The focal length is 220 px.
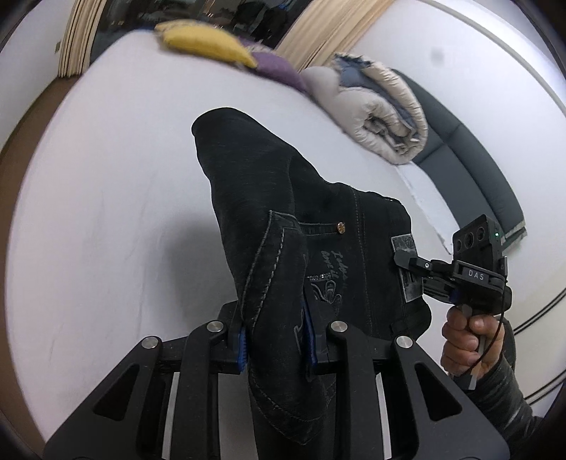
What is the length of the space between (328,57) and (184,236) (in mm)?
2421

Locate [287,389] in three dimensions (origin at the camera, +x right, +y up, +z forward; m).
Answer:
(0.005, -0.072, 0.080)

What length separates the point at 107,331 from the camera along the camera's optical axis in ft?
0.387

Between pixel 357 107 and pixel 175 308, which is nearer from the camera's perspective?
pixel 175 308

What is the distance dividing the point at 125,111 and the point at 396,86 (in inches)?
49.15

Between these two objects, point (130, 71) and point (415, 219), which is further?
point (415, 219)

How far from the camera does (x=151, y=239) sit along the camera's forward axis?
184mm

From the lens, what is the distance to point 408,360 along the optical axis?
5.4cm

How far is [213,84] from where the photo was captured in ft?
1.520

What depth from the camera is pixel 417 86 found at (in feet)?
4.504

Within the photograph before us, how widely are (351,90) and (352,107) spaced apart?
120 mm

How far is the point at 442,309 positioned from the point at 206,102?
864 mm

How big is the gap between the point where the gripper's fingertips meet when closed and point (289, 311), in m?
0.043

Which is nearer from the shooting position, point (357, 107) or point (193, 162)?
point (193, 162)

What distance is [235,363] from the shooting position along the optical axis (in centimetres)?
6.7

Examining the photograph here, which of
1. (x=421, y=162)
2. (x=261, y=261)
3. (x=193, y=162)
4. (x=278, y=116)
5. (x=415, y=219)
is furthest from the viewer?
(x=421, y=162)

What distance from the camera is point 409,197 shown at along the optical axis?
0.958m

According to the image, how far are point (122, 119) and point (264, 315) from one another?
1.093 feet

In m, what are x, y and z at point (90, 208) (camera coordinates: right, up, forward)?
(-0.182, 0.023, 0.155)

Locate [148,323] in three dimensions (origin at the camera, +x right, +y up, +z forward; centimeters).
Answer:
(-10.4, -7.5, 14.3)

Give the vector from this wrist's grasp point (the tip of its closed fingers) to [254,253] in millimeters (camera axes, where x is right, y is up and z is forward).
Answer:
(-9, 25, -37)

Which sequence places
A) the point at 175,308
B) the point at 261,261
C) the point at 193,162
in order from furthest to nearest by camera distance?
the point at 193,162, the point at 175,308, the point at 261,261

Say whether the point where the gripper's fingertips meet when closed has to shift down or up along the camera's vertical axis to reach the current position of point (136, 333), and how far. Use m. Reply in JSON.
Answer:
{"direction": "down", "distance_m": 0.046}

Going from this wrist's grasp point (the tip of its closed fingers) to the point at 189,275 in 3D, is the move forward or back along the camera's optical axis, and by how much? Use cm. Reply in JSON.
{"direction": "forward", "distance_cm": 5.8}

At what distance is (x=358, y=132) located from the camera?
3.177 feet

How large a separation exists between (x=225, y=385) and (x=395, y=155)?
4.586 feet

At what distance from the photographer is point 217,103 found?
1.339 ft
